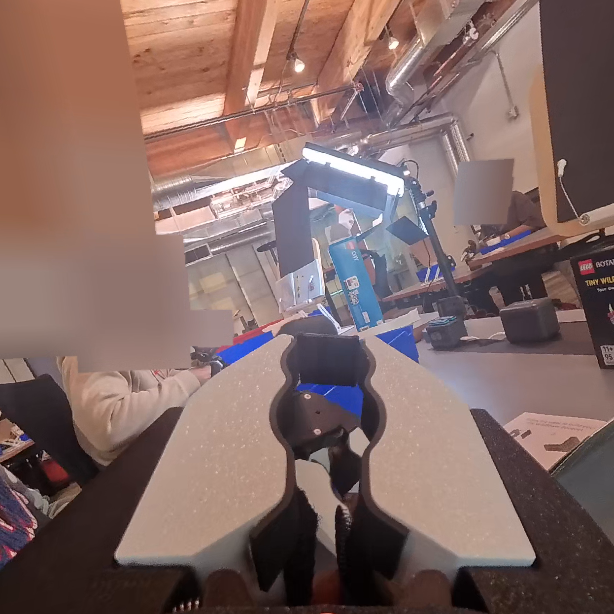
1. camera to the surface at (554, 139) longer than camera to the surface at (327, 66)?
no
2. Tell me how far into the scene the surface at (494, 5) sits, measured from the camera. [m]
4.0m
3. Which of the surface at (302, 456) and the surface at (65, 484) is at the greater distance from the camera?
the surface at (65, 484)
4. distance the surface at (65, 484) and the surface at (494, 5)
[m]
6.2m
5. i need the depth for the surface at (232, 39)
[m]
4.2m
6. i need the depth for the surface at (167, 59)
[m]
4.1m
